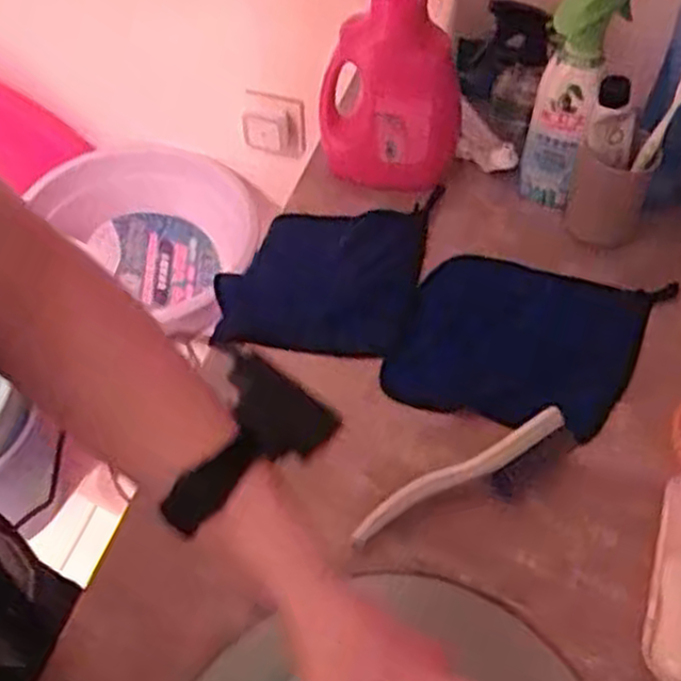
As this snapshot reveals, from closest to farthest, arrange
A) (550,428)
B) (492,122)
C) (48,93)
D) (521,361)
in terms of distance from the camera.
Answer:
1. (550,428)
2. (521,361)
3. (492,122)
4. (48,93)

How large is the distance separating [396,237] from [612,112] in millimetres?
235

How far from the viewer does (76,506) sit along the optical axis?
1510 mm

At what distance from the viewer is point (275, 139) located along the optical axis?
4.026ft

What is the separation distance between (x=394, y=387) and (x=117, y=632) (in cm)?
30.3

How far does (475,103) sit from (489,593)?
1.882ft

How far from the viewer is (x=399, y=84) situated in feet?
2.65

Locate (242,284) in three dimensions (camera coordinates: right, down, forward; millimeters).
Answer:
(-94, -54, 809)

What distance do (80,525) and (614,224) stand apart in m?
1.10

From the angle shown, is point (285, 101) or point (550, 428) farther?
point (285, 101)

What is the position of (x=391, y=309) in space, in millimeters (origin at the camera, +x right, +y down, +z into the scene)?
(48, -29, 778)

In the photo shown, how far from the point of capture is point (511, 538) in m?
0.65

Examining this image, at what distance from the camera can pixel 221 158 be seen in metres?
1.30

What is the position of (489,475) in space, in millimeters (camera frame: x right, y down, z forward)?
(120, 109, 666)

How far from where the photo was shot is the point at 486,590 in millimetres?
634

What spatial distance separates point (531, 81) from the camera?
2.995 feet

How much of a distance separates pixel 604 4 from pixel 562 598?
1.705 feet

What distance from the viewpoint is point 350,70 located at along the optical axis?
0.82 meters

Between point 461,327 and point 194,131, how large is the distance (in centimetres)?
69.0

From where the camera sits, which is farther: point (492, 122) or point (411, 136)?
point (492, 122)

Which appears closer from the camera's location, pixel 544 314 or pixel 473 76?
pixel 544 314

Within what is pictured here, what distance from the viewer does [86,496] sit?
5.003 feet

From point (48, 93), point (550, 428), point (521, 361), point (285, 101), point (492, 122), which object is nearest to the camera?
point (550, 428)
